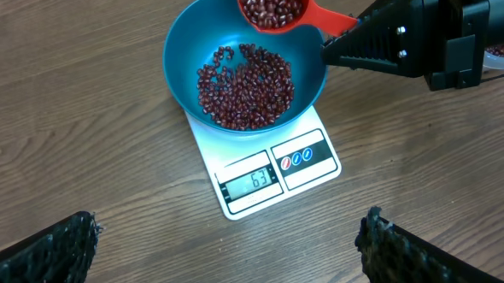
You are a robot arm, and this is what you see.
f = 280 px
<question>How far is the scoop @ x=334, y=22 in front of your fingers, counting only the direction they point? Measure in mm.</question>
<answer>About 176mm</answer>
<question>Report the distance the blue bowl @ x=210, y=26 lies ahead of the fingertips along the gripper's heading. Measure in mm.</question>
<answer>About 280mm</answer>
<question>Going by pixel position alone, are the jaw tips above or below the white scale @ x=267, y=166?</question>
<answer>Below</answer>
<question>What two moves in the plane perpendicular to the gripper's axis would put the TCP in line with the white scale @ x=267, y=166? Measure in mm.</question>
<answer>Right 43mm / down 113mm</answer>
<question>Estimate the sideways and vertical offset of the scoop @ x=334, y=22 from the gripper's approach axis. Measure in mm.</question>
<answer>Right 86mm / up 51mm</answer>
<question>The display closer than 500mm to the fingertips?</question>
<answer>Yes</answer>
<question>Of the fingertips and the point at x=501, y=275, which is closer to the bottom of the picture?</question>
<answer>The point at x=501, y=275</answer>
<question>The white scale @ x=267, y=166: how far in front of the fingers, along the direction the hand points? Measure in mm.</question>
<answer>About 209mm</answer>
